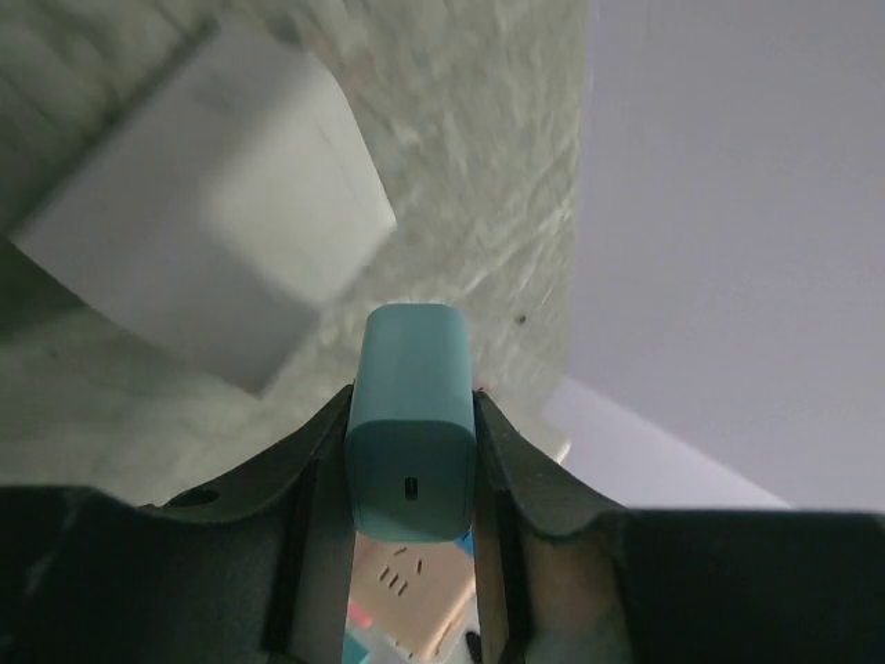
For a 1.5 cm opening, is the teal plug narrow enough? Nope.
